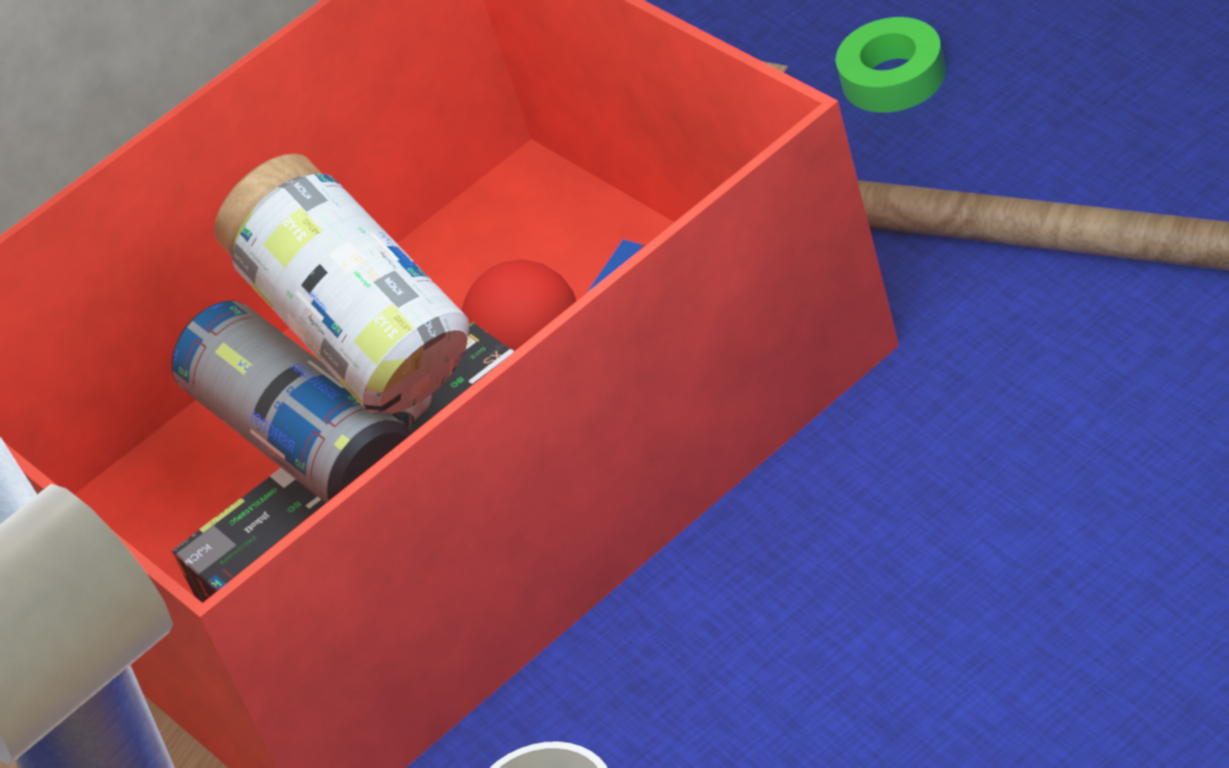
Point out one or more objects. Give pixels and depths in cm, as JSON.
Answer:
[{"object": "jar", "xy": [342, 284], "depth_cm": 149.7}]

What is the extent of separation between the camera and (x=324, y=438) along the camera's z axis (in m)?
1.516

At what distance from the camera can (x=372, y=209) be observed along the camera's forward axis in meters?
1.771

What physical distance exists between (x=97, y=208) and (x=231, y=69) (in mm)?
103

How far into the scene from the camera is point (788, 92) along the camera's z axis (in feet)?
5.090

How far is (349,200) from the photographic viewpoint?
5.028ft

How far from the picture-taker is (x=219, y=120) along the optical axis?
1.670 m

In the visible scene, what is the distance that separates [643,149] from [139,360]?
0.295m

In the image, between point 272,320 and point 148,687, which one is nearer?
point 148,687

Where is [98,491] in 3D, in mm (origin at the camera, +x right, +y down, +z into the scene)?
(-278, 58, 1712)

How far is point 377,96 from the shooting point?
5.700ft

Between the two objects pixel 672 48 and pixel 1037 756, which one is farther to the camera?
pixel 672 48

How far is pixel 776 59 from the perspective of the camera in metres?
1.834

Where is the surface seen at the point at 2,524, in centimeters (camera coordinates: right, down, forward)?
(-19.2, 4.4, 99.6)

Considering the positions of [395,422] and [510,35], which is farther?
[510,35]

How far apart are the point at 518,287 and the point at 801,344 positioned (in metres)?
0.159

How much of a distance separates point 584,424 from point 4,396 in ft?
1.105

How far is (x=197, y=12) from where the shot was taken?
2.242 meters
